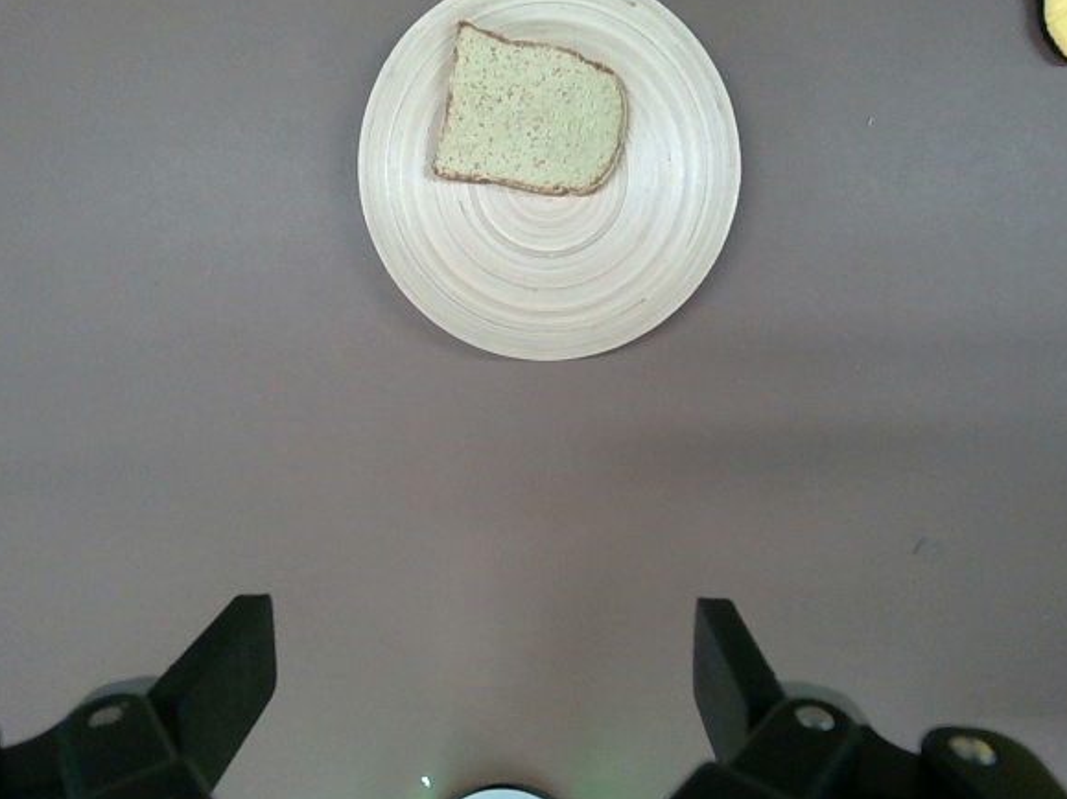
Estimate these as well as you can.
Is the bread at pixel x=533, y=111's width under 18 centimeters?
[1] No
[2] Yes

[2] Yes

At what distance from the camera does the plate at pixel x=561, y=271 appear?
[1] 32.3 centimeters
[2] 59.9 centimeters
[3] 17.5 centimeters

[2] 59.9 centimeters

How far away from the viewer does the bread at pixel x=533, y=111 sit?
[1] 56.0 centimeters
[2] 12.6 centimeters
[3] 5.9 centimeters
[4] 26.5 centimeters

[1] 56.0 centimeters

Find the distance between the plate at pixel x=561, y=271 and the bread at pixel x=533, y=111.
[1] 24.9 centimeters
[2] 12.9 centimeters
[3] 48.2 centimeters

[2] 12.9 centimeters

